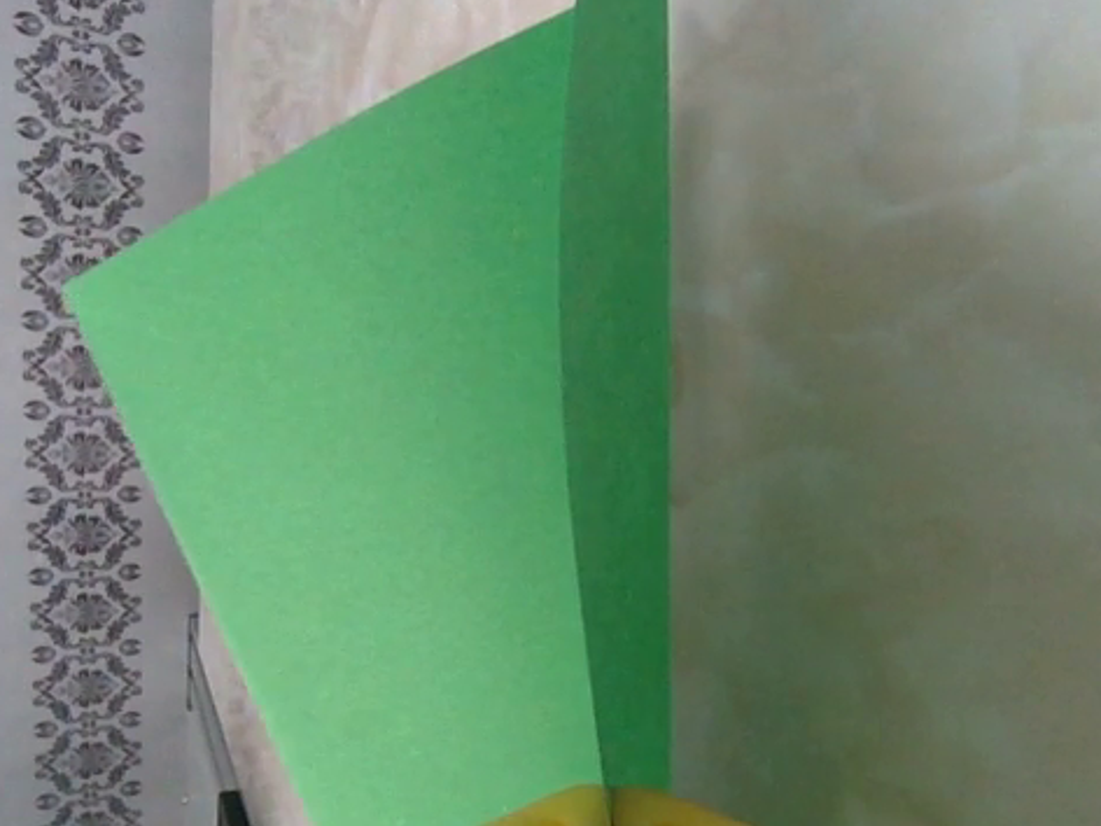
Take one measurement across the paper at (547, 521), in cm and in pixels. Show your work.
Real size ≈ 8.7 cm
Opposite edges: (357, 118), (666, 772)
Size in pixels = √((666 − 357)² + (772 − 118)²) = 723 px
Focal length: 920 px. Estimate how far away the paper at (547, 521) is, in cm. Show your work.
Distance from the camera = focal length × real size / size in pixels = 920 × 8.7 / 723 = 11.1 cm
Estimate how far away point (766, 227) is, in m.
0.12
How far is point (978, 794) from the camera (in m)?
0.09
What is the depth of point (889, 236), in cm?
10.2
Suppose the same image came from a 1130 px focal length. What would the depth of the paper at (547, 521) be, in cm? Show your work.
Distance from the camera = focal length × real size / size in pixels = 1130 × 8.7 / 723 = 13.6 cm
